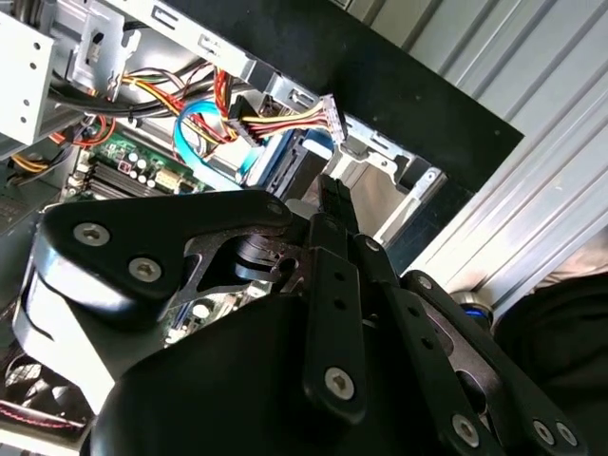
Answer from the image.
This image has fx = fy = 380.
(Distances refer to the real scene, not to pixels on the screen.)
What distance is there between point x=149, y=42 and point x=63, y=335?
Answer: ~31.1 cm
Work out how far point x=588, y=123 is from the camera's viewpoint.
Answer: The camera is 34.9 cm from point x=588, y=123.
Guess how far point x=433, y=384 is from the lens.
Answer: Maybe 7.5 cm.
depth of point x=550, y=101
Answer: Point x=550, y=101 sits about 34.1 cm away.
Based on this photo, what's the distance between point x=588, y=123 and point x=184, y=94?
Answer: approx 36.3 cm
Say whether point x=149, y=42 is located less than 70 cm from the camera that shot this. Answer yes or no.
Answer: Yes
is point x=184, y=94 more distant from the lens than point x=272, y=396
Answer yes or no.
Answer: Yes
